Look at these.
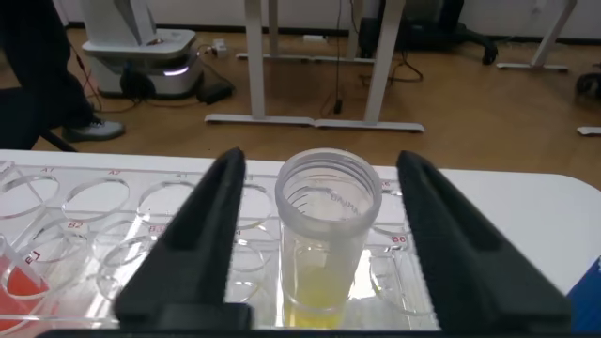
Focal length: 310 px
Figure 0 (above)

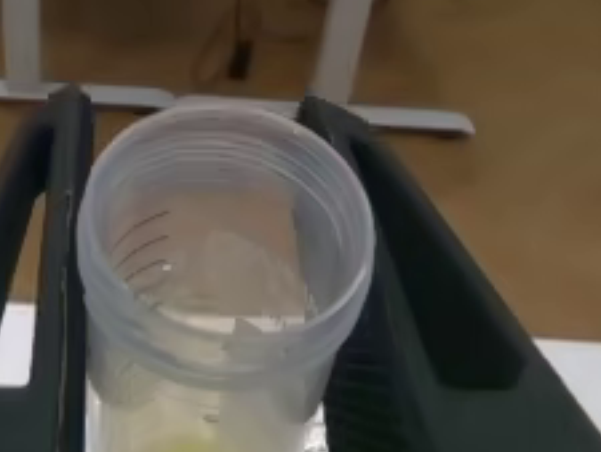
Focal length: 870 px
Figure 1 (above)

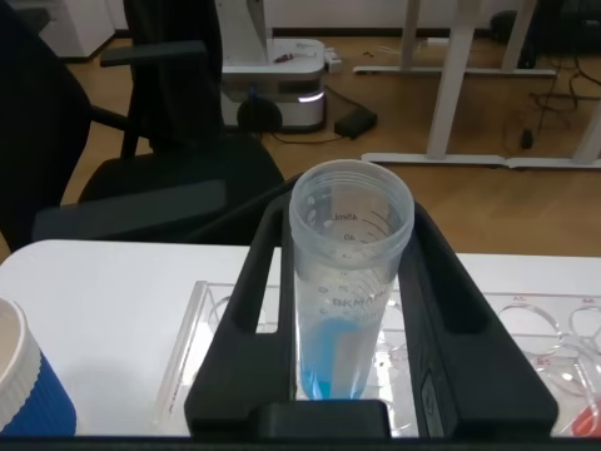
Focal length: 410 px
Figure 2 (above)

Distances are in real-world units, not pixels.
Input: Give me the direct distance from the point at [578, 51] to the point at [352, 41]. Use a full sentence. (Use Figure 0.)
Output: From the point at [578, 51] to the point at [352, 41] it is 7.1 feet.
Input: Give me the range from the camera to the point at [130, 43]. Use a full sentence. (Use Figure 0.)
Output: In camera coordinates, the point at [130, 43] has a depth of 5.6 feet.
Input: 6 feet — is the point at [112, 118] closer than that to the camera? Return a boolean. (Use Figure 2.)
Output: true
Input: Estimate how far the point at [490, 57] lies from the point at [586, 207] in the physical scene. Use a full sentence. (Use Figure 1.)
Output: From the point at [586, 207] to the point at [490, 57] it is 1.7 feet.
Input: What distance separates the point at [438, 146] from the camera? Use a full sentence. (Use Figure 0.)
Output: Judging by eye, the point at [438, 146] is 5.1 feet from the camera.
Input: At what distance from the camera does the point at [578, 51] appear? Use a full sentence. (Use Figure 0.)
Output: The photo places the point at [578, 51] at a depth of 8.9 feet.
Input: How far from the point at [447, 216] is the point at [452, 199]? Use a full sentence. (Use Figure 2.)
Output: Going straight from the point at [452, 199] to the point at [447, 216] covers 0.3 feet.
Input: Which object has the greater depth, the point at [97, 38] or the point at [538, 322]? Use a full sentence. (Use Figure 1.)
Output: Between the point at [97, 38] and the point at [538, 322], the greater distance from the camera belongs to the point at [97, 38].
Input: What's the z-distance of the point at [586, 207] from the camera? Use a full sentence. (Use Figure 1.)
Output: The point at [586, 207] sits 5.6 feet from the camera.
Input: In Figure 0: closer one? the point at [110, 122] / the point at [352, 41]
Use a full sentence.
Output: Of the point at [110, 122] and the point at [352, 41], the lower depth value goes to the point at [110, 122].
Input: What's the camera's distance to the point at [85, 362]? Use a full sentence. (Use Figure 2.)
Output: The camera is separated from the point at [85, 362] by 0.9 feet.
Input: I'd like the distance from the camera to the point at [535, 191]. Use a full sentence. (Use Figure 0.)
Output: The distance from the camera to the point at [535, 191] is 0.9 feet.
